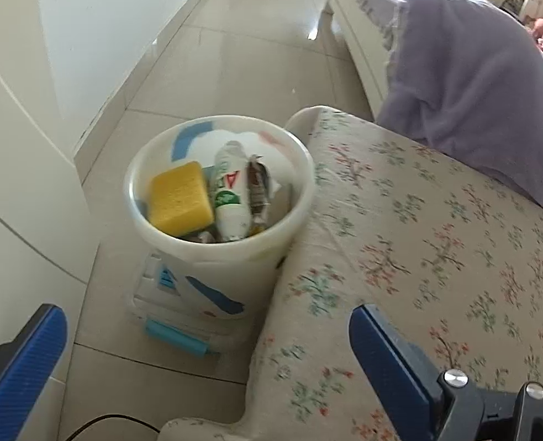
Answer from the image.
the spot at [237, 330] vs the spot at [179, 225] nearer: The spot at [179, 225]
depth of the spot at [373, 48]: 933 millimeters
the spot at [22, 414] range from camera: 58 millimeters
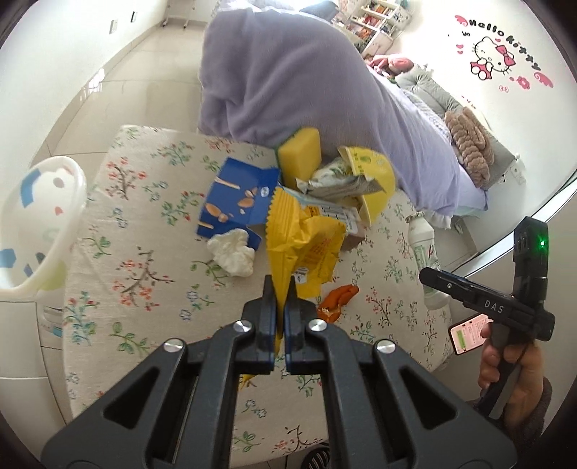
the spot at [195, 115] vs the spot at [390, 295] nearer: The spot at [390, 295]
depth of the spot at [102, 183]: 178 millimeters
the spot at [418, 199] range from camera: 565 millimeters
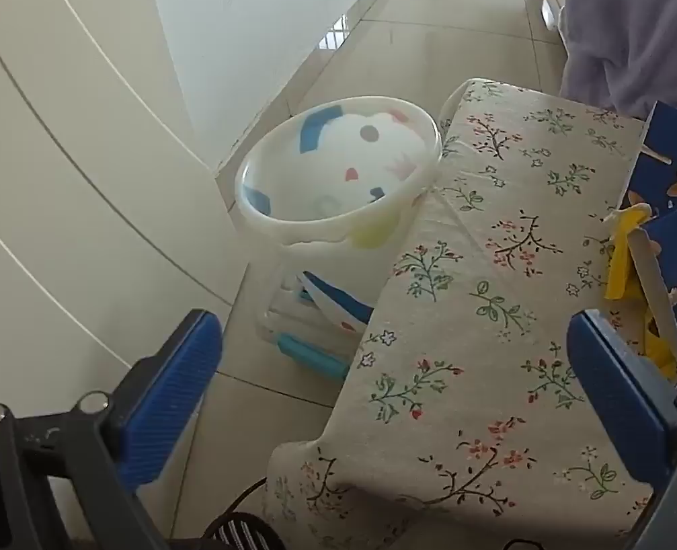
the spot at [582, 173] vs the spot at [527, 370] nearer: The spot at [527, 370]
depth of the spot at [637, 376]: 69 millimeters
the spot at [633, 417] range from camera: 65 millimeters
